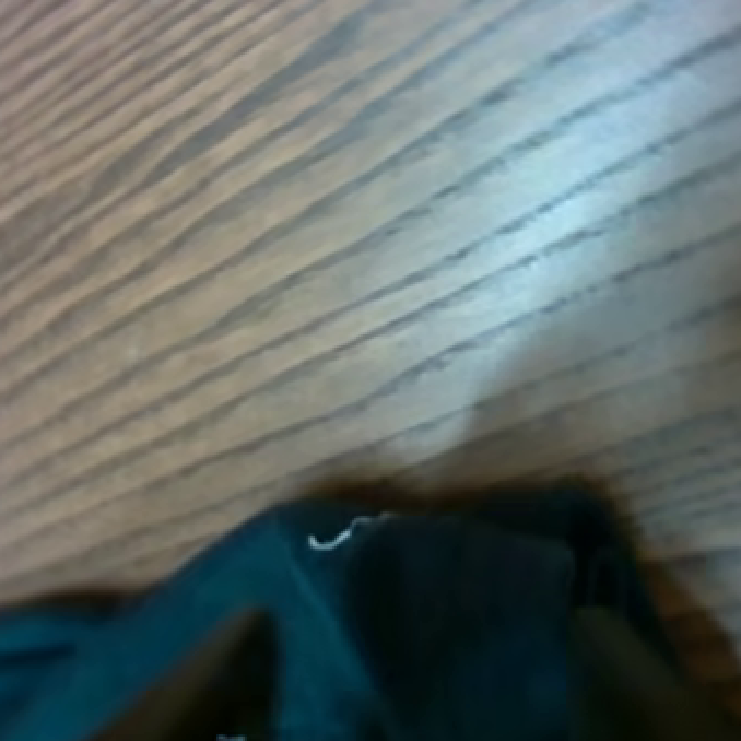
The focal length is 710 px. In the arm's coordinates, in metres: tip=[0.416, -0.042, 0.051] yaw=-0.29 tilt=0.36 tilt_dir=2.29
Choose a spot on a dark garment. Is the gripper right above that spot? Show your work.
Dark garment: at (418, 604)
Where the gripper would land: (478, 533)
Error right in the picture ≈ -0.008 m
Error up in the picture ≈ -0.011 m
Picture right, in the arm's axes = (cos(yaw), sin(yaw)) = (cos(-0.29), sin(-0.29)) = (0.958, -0.286)
Picture up, in the arm's axes = (-sin(yaw), cos(yaw)) = (0.286, 0.958)
Move = error right · picture right + error up · picture up = -0.008 · (0.958, -0.286) + (-0.011) · (0.286, 0.958) = (-0.011, -0.008) m
Goal = tip + move = (0.416, -0.042) + (-0.011, -0.008) = (0.405, -0.050) m
Distance to move = √((-0.011)² + (-0.008)²) = 0.014 m
Lined up (within 0.02 m)? 0.014 < 0.02, so yes
